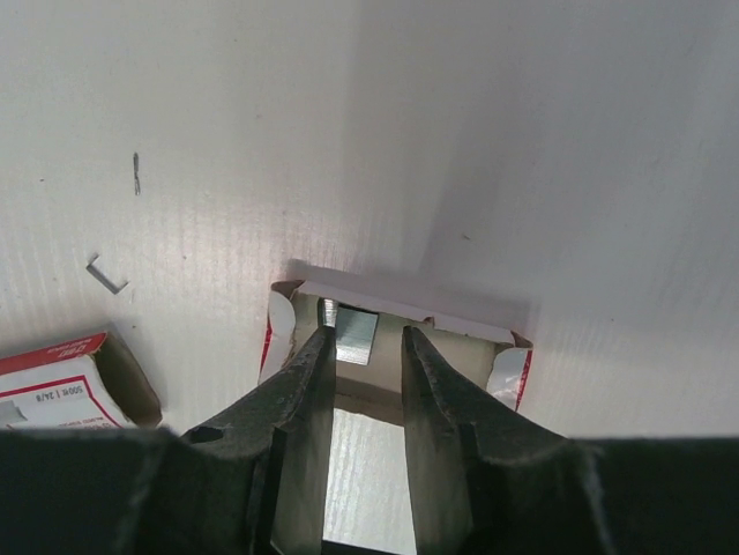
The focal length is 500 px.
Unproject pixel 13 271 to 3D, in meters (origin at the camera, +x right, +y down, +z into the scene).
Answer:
(-0.120, -0.002, 0.167)

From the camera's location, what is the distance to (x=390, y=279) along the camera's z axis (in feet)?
0.487

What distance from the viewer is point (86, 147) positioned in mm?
145

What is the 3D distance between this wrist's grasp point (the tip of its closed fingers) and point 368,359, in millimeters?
9

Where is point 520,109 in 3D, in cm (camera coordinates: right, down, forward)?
(3.8, -4.2, 12.4)

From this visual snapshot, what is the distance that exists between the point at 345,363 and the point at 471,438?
0.288 feet

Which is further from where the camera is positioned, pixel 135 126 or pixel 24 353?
pixel 24 353

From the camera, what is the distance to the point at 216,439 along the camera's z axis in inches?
2.72

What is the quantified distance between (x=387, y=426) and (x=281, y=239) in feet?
0.247

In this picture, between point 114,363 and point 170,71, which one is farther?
point 114,363

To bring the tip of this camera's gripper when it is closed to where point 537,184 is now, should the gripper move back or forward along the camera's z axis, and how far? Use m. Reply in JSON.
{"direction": "back", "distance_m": 0.018}

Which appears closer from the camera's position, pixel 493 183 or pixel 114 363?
pixel 493 183

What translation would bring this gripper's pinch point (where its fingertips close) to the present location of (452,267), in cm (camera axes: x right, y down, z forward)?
(2.5, -2.0, -0.5)

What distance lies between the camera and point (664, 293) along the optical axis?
13.9 cm

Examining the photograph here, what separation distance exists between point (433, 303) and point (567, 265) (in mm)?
40

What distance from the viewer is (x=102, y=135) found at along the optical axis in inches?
5.61

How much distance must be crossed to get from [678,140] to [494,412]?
0.290 ft

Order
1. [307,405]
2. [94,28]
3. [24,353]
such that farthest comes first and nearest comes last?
[24,353], [94,28], [307,405]

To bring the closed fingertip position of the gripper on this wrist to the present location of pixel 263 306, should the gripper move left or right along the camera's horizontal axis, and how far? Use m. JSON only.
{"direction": "left", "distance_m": 0.033}

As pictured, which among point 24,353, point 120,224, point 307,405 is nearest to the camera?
point 307,405

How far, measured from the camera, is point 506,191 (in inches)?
5.25

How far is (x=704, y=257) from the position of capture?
133 mm

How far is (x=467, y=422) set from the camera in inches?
3.12

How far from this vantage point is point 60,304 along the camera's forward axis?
0.558ft

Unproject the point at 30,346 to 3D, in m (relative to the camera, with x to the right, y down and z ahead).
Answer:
(-0.123, 0.025, 0.180)

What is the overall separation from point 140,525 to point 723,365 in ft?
0.548

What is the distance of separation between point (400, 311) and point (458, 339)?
1.9 cm
